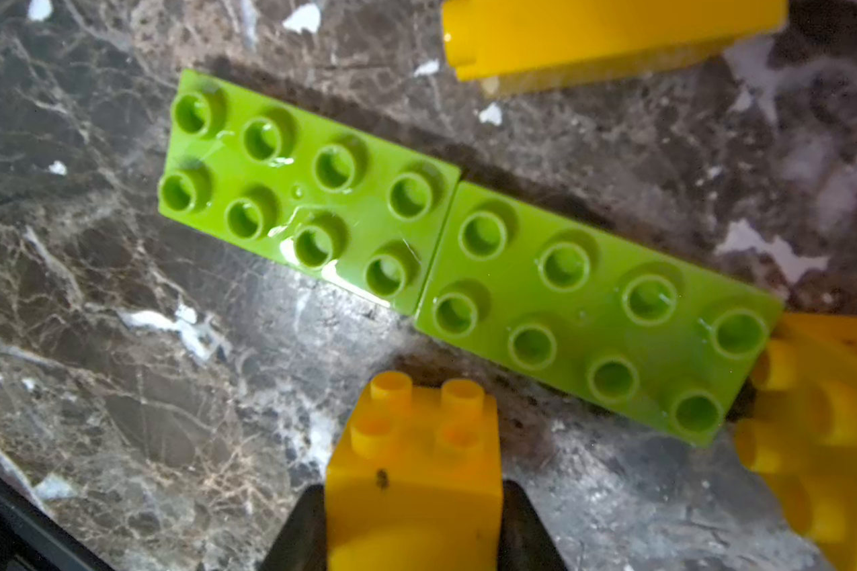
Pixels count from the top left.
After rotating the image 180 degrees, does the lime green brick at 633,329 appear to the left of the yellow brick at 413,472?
Yes
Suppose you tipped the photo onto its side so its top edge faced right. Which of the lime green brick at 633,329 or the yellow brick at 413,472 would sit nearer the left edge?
The yellow brick
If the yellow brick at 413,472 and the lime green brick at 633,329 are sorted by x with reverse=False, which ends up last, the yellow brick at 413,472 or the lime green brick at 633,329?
The lime green brick
